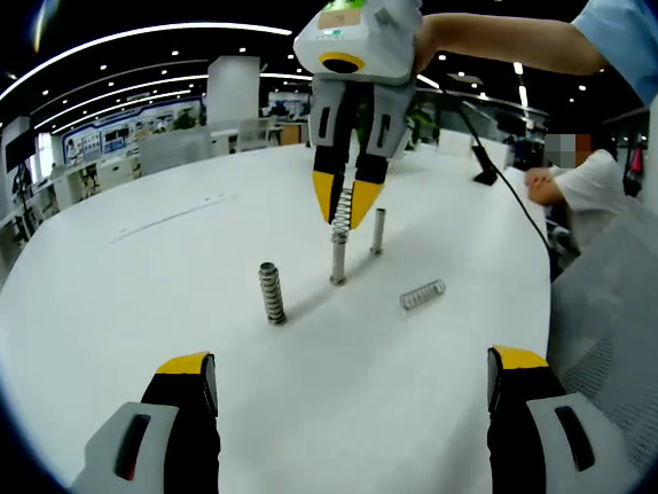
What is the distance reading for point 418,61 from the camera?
0.496 ft

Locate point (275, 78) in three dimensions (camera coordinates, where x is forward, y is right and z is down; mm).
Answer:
(4959, -1427, -4191)

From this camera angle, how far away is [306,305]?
22.7 cm

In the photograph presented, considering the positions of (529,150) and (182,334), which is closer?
(182,334)

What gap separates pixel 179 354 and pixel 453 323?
248 millimetres

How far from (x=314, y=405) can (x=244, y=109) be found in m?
5.588

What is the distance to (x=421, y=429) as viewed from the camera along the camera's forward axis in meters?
0.120

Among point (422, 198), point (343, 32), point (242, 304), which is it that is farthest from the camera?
point (422, 198)

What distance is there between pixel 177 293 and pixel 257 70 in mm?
5720

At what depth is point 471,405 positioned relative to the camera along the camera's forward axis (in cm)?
12.8

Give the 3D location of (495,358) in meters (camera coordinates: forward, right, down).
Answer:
(0.077, 0.069, 0.048)

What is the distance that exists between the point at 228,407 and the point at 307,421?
0.056 meters

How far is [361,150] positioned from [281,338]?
166 millimetres

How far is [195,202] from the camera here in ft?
1.527

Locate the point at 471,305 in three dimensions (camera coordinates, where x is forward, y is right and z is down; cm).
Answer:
(22.1, 14.9, 6.3)

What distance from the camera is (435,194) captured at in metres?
0.548

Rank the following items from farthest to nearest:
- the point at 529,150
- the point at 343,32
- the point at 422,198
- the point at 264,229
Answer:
the point at 529,150 > the point at 422,198 > the point at 264,229 > the point at 343,32

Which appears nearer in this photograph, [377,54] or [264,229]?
[377,54]

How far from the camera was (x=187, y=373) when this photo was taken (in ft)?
0.249

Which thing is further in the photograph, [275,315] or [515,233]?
[515,233]

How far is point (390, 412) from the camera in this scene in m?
0.134

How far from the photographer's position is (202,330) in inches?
7.52

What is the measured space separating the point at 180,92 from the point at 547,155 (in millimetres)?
8148
